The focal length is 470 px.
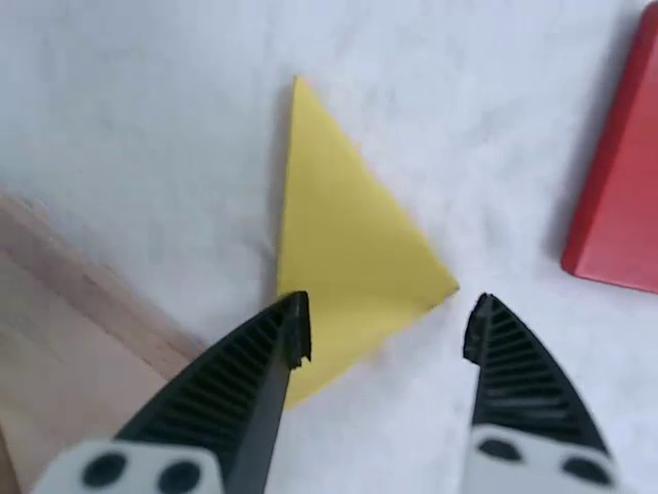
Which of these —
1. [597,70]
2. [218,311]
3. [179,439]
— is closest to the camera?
[179,439]

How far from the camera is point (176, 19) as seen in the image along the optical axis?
126 millimetres

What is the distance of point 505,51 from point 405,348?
0.087 m

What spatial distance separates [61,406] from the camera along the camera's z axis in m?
0.152

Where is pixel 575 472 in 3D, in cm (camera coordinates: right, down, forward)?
(3.8, 3.5, 7.1)

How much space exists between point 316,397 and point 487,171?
3.36 inches

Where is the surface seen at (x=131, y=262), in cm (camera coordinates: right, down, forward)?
(-5.8, 0.7, 14.2)

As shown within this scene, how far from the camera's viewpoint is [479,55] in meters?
0.122

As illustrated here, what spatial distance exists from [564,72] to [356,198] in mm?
62

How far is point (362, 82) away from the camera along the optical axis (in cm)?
12.5

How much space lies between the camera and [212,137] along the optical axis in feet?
0.432

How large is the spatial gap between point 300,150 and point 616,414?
12.3 cm

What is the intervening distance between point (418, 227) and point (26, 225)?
0.378ft

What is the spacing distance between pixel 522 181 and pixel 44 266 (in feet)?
0.457

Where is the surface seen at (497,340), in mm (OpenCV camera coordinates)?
(39, 23, 106)

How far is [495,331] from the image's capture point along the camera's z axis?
0.109 meters

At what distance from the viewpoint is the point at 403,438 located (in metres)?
0.149

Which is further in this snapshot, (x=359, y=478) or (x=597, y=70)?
(x=359, y=478)

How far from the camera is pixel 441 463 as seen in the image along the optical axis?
0.150 metres

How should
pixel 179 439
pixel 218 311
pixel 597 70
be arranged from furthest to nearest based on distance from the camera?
pixel 218 311
pixel 597 70
pixel 179 439

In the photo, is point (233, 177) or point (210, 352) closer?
point (210, 352)

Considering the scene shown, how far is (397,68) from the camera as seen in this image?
0.124m

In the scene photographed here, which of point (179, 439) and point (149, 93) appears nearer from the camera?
point (179, 439)
